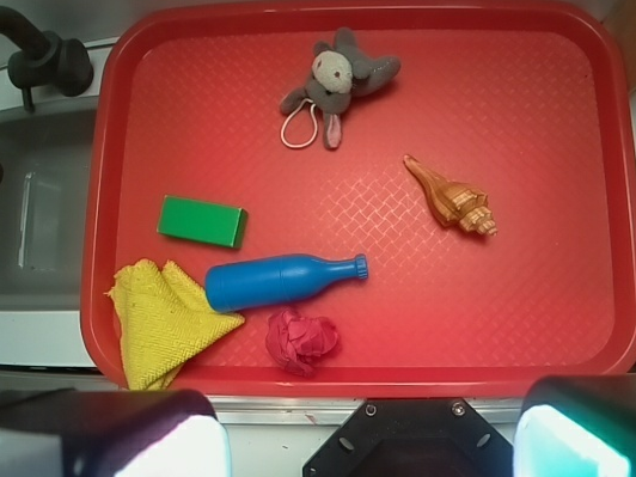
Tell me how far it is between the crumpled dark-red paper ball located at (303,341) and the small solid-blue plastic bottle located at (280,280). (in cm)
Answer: 4.8
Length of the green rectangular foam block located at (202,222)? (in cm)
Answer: 7.0
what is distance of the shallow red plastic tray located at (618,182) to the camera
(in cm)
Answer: 31.1
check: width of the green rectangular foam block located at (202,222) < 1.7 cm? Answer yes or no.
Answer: no
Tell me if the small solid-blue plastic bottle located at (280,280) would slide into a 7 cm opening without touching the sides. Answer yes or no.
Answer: yes
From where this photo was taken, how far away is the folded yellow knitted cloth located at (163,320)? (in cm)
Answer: 29.6
